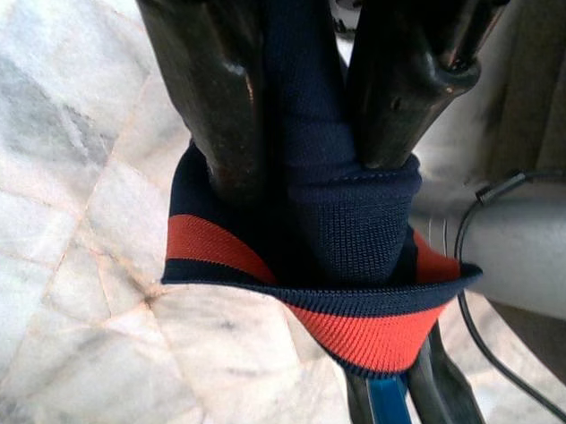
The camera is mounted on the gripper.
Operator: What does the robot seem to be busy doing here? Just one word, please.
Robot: Grasping
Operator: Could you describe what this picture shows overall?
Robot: Dark gripper fingers reach down from the top of the view to a piece of navy ribbed fabric with an orange-red stripe. Below it is a pale, marble-patterned surface with thin lines running across it. A smooth grey shape and a thin black cable are on the right.
Operator: Depth of point (339, 85) from the viewer?
Robot: 6.6 centimetres.
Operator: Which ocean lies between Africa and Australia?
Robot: The Indian Ocean lies between Africa and Australia.
Operator: camera to the dark shirt at (322, 190) distance pls
Robot: 6.8 centimetres.
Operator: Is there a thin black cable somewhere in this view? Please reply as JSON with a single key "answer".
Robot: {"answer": "yes"}
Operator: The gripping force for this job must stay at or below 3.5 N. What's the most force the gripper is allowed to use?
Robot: The gripper may use at most 3.5 N.
